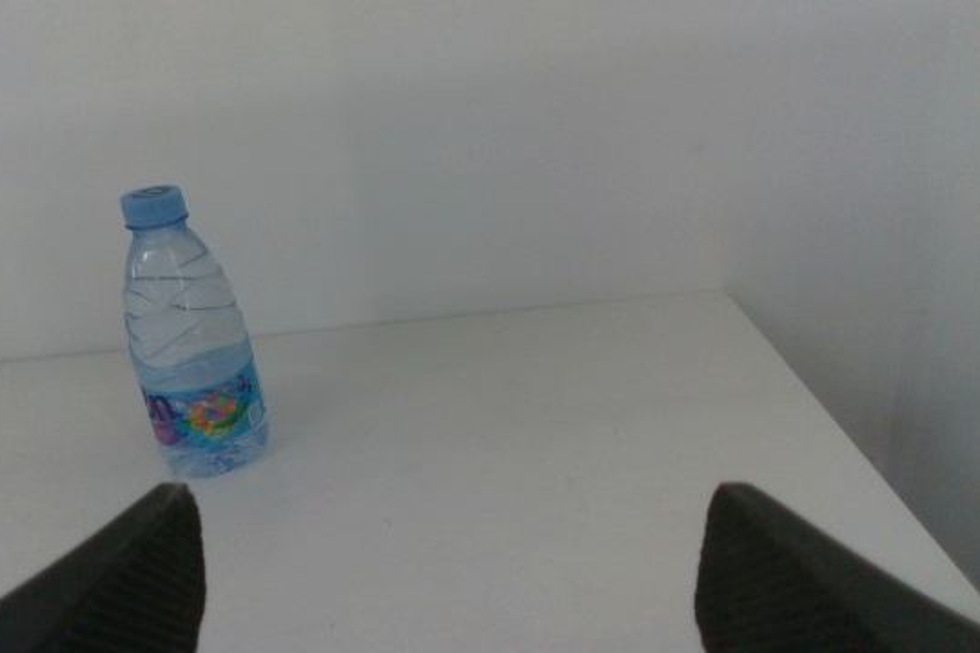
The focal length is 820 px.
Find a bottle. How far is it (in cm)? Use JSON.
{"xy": [193, 354], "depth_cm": 44.6}
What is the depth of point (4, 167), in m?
0.606
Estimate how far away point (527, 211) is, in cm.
61.3
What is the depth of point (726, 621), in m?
0.109
